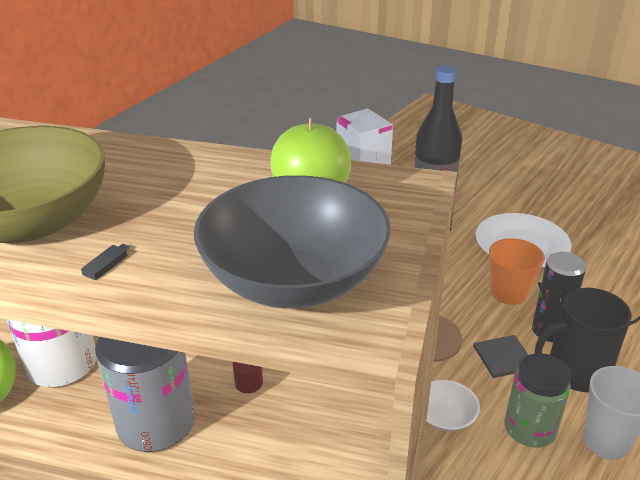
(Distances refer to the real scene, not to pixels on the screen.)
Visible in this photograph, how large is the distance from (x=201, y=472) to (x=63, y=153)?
0.313m

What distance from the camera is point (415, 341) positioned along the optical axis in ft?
1.620

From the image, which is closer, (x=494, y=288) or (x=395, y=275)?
(x=395, y=275)

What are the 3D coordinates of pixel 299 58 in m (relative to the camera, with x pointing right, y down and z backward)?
(-0.126, -1.117, -4.393)

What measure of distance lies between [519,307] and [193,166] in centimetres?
63.3

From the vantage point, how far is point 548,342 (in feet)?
3.455

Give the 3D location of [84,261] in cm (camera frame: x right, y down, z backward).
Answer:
(-18.8, 1.7, -57.0)

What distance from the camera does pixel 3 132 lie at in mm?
639

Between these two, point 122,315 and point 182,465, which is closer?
point 122,315

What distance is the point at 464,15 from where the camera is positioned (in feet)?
14.283

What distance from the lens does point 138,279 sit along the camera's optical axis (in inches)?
21.71

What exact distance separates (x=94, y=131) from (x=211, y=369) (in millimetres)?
278

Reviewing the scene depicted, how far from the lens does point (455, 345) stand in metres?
1.044

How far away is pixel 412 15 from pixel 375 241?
4270 mm

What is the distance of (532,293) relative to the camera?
1.144 meters

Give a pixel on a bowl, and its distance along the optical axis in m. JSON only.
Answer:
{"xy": [451, 406], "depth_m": 0.950}

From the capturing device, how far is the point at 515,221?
50.81 inches
